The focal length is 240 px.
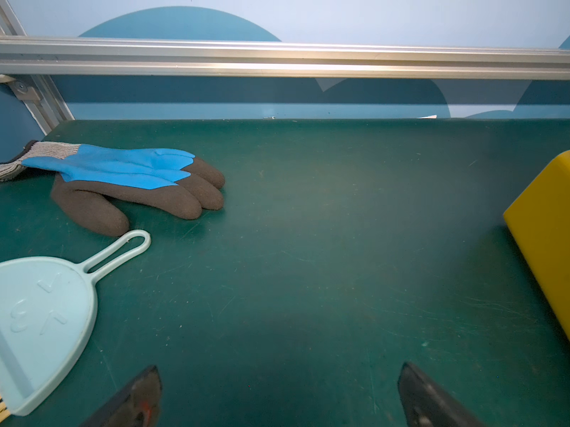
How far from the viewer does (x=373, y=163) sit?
31.1cm

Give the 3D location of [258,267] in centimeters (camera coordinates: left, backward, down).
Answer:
(2.3, -20.2, 4.4)

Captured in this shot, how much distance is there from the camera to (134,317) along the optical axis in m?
0.169

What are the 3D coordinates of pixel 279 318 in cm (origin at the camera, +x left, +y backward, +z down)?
(0.4, -17.3, 7.3)

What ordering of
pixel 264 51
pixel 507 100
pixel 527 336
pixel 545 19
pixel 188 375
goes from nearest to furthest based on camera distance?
1. pixel 188 375
2. pixel 527 336
3. pixel 264 51
4. pixel 545 19
5. pixel 507 100

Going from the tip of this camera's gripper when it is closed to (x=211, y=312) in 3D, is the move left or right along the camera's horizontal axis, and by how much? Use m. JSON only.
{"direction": "left", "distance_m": 0.053}

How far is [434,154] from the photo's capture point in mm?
332

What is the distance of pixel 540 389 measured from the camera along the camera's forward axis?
0.498 ft

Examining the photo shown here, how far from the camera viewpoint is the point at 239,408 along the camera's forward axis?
0.135 metres

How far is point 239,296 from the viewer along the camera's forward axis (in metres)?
0.183

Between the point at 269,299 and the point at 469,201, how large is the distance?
0.805 ft

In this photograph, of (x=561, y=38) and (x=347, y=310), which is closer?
(x=347, y=310)

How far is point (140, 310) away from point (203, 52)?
30.4 cm

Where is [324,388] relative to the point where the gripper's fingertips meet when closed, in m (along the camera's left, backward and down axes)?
(-0.026, -0.052, 0.047)

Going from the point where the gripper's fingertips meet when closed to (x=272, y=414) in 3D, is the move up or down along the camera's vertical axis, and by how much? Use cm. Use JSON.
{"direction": "down", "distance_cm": 5.5}

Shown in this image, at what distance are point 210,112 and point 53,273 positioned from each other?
0.299 m

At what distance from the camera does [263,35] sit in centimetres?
35.4

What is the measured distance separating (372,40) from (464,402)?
40.9 cm

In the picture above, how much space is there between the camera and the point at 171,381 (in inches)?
5.64

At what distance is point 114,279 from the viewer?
0.189 meters

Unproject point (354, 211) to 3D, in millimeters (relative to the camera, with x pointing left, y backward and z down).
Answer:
(-72, -252, -1)

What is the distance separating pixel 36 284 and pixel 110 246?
0.174ft

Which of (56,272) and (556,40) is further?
(556,40)

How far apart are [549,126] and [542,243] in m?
0.354

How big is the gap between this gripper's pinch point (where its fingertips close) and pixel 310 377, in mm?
73

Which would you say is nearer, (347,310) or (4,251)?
(347,310)

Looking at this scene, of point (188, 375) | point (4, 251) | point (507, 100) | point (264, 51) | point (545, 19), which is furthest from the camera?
point (507, 100)
